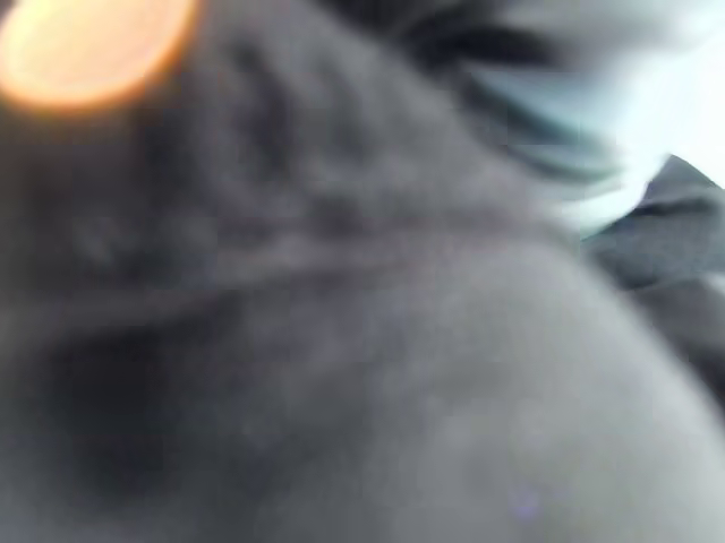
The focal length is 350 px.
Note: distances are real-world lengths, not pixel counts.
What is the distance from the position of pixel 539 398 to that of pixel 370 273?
0.163 ft

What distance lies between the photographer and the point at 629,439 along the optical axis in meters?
0.082

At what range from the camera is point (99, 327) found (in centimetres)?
8.1

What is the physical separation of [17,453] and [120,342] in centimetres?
3.0

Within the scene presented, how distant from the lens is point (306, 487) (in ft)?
0.242

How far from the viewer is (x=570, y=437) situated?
81 mm

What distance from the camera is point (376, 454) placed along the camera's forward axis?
7.6 cm

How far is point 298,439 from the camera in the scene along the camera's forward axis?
7.6 centimetres

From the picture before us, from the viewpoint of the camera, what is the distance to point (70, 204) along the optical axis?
8.3 cm

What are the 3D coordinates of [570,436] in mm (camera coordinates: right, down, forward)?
(45, 33, 81)

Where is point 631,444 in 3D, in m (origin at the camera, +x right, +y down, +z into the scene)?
(0.060, 0.035, 0.082)

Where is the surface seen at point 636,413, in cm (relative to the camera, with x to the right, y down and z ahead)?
(6.3, 2.9, 8.4)

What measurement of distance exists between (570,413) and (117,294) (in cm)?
10.9

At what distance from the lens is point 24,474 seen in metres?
0.072

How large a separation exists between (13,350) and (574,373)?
0.128 m

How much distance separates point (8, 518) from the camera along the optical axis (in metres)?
0.070

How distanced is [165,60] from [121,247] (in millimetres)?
50

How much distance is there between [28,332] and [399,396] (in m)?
0.084
